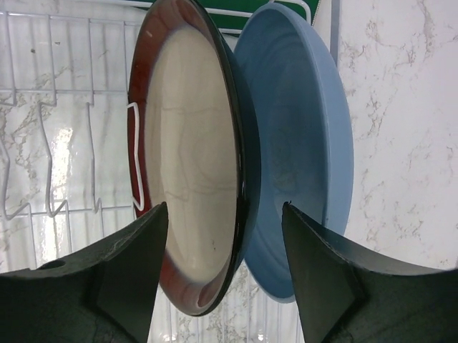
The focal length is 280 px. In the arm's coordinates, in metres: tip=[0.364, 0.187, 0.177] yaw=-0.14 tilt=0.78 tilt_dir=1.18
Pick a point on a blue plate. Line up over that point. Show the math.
Blue plate: pixel (270, 53)
Where the gripper would land: (224, 211)
Error right in the image: about 0.045 m
Error up in the image: about 0.098 m
Image right, in the arm's axes = (cos(yaw), sin(yaw)) = (cos(-0.14), sin(-0.14)) = (0.990, -0.140)
Image up, in the arm's axes = (-sin(yaw), cos(yaw)) = (0.140, 0.990)
Move = error right * image right + error up * image up = 0.045 * (0.990, -0.140) + 0.098 * (0.140, 0.990) = (0.058, 0.091) m
New position = tip + move = (0.364, 0.187) + (0.058, 0.091) = (0.422, 0.278) m
Distance to move = sqrt(0.058^2 + 0.091^2) = 0.108 m
Lined up before moving (within 0.02 m)? 0.108 >= 0.02, so no
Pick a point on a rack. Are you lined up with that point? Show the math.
Rack: pixel (58, 206)
Where the gripper would land: (224, 211)
Error right in the image: about -0.134 m
Error up in the image: about -0.026 m
Image right, in the arm's axes = (cos(yaw), sin(yaw)) = (cos(-0.14), sin(-0.14)) = (0.990, -0.140)
Image up, in the arm's axes = (-sin(yaw), cos(yaw)) = (0.140, 0.990)
Move = error right * image right + error up * image up = -0.134 * (0.990, -0.140) + (-0.026) * (0.140, 0.990) = (-0.136, -0.007) m
New position = tip + move = (0.364, 0.187) + (-0.136, -0.007) = (0.228, 0.180) m
Distance to move = sqrt((-0.136)^2 + (-0.007)^2) = 0.136 m
Lined up (within 0.02 m)? 0.136 >= 0.02, so no
